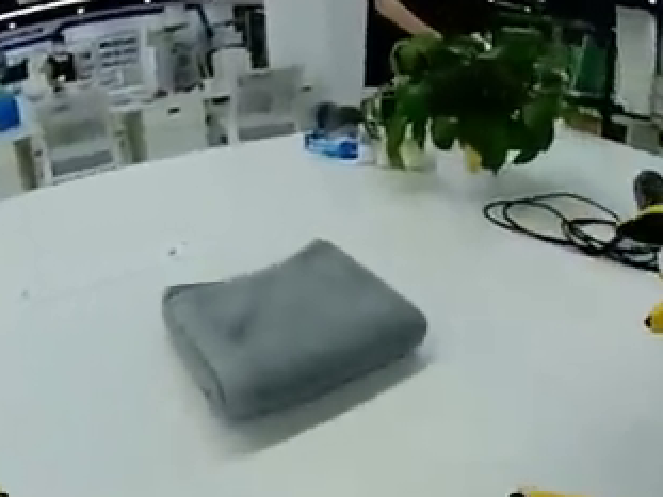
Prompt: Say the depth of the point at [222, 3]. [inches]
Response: 229.4 inches

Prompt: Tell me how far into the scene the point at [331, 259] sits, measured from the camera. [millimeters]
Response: 446 millimeters

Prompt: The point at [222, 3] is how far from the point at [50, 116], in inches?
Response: 178.7 inches

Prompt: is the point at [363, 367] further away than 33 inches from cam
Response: No

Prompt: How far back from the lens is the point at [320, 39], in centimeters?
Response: 342.8 centimeters

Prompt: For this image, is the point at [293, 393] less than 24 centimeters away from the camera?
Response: No

